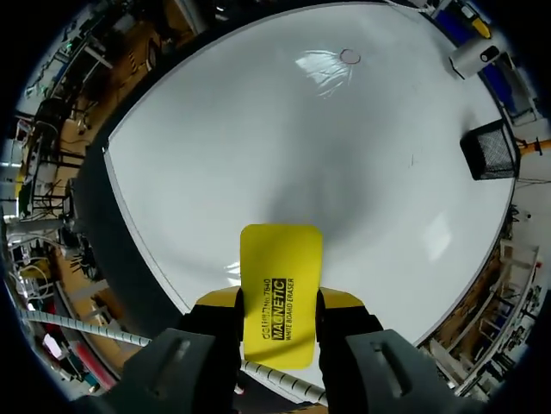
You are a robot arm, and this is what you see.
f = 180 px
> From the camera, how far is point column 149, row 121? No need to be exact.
18 cm.
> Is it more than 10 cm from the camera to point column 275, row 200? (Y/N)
Y.
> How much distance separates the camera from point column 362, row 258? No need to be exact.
17 cm.
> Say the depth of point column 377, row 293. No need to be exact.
18 cm.
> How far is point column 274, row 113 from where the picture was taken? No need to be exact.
17 cm.
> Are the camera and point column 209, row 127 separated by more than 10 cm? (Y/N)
Y.
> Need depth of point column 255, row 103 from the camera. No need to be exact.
17 cm.
